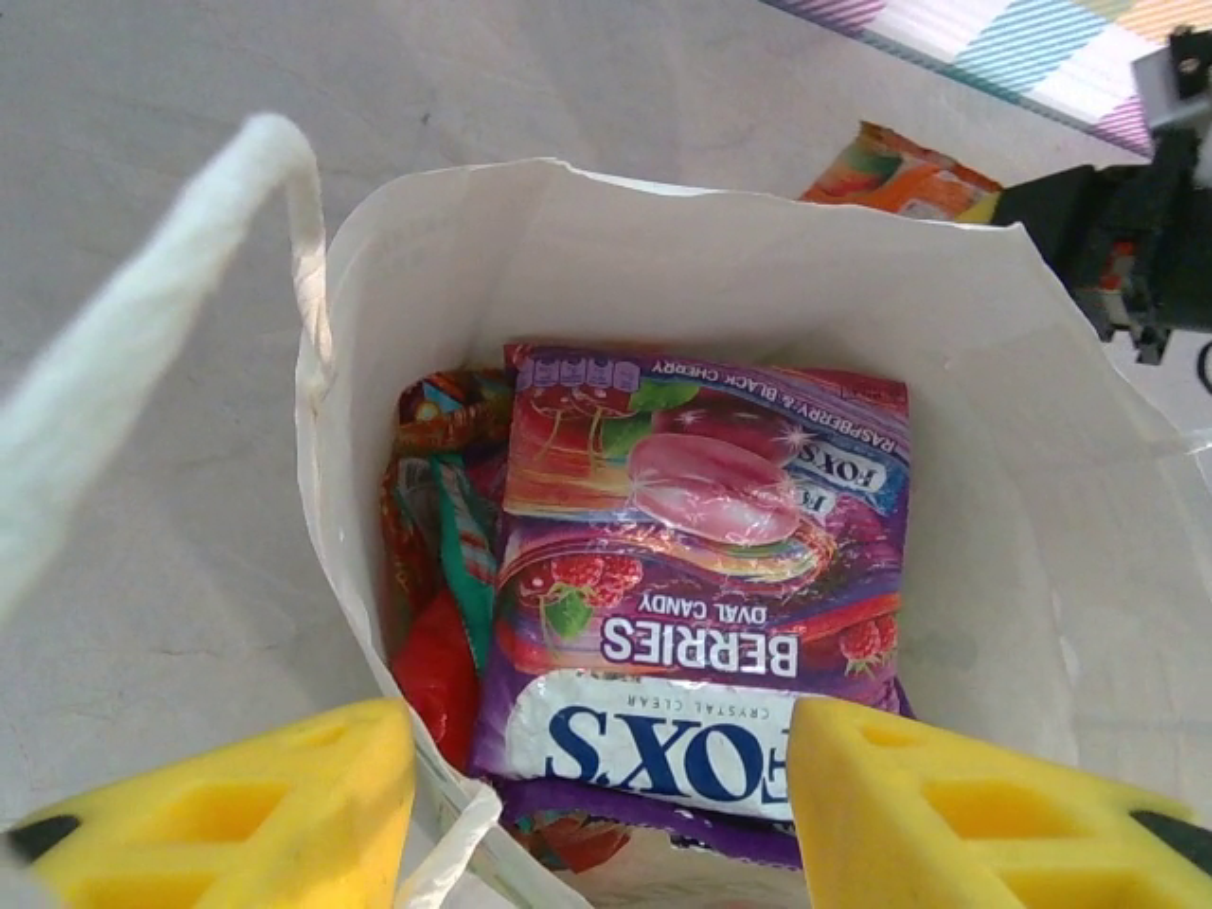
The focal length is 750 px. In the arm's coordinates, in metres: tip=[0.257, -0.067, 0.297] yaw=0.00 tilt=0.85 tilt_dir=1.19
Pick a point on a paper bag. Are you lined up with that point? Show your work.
Paper bag: pixel (1057, 616)
Going straight down, the gripper lands at: (361, 711)
Error right in the picture ≈ 0.181 m
Error up in the picture ≈ 0.027 m
Picture right, in the arm's axes = (cos(yaw), sin(yaw)) = (cos(0.00), sin(0.00)) = (1.000, 0.000)
Picture up, in the arm's axes = (-sin(yaw), cos(yaw)) = (0.000, 1.000)
Move = error right × picture right + error up × picture up = 0.181 × (1.000, 0.000) + 0.027 × (0.000, 1.000) = (0.181, 0.027) m
Target = tip + move = (0.257, -0.067) + (0.181, 0.027) = (0.438, -0.040) m
Length of the move = √(0.181² + 0.027²) = 0.183 m
Lined up (within 0.02 m)? 0.183 ≥ 0.02, so no
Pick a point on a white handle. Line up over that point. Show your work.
White handle: pixel (72, 408)
Going straight down, the gripper lands at: (361, 711)
Error right in the picture ≈ -0.135 m
Error up in the picture ≈ 0.128 m
Picture right, in the arm's axes = (cos(yaw), sin(yaw)) = (cos(0.00), sin(0.00)) = (1.000, 0.000)
Picture up, in the arm's axes = (-sin(yaw), cos(yaw)) = (0.000, 1.000)
Move = error right × picture right + error up × picture up = -0.135 × (1.000, 0.000) + 0.128 × (0.000, 1.000) = (-0.135, 0.128) m
Target = tip + move = (0.257, -0.067) + (-0.135, 0.128) = (0.122, 0.061) m
Length of the move = √((-0.135)² + 0.128²) = 0.186 m
Already lined up (within 0.02 m)? 0.186 ≥ 0.02, so no
